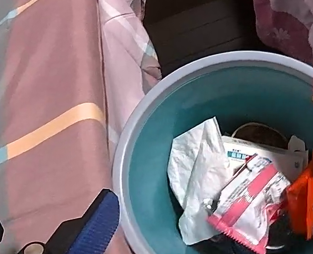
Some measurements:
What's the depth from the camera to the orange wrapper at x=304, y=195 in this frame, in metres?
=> The distance between the lens and the orange wrapper at x=304, y=195 is 0.247 meters.
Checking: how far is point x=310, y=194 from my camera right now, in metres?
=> Along the camera's viewing axis, point x=310, y=194 is 0.237 meters out.
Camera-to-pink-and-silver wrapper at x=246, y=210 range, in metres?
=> From where the picture was taken, the pink-and-silver wrapper at x=246, y=210 is about 0.260 meters away.
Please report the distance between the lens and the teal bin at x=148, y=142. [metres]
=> From the lens, the teal bin at x=148, y=142 is about 0.301 meters away.
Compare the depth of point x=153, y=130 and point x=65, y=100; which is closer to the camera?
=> Of point x=153, y=130 and point x=65, y=100, the lower depth value goes to point x=65, y=100.
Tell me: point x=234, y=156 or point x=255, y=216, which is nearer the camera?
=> In the depth comparison of point x=234, y=156 and point x=255, y=216, the closer one is point x=255, y=216.
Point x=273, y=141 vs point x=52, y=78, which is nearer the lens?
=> Looking at point x=273, y=141 and point x=52, y=78, what sits nearer the lens is point x=52, y=78.
